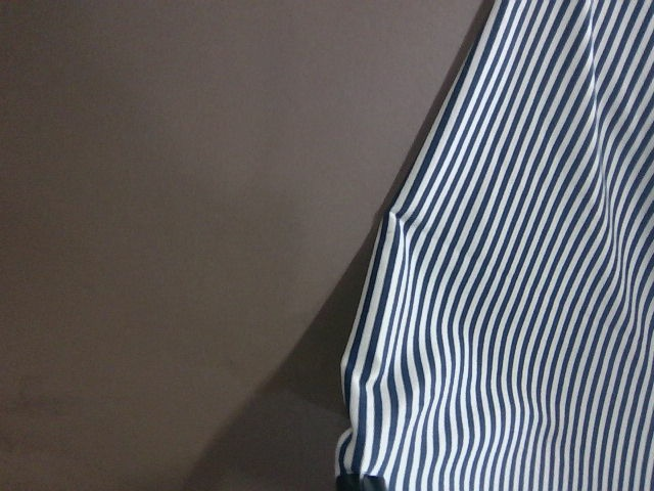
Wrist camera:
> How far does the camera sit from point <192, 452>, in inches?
8.0 in.
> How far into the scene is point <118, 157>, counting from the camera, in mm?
185 mm.
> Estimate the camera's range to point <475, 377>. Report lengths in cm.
24.1 cm.
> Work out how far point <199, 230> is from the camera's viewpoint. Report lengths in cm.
19.5 cm.
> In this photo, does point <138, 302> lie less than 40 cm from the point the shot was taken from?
Yes.
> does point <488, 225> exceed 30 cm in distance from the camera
No.
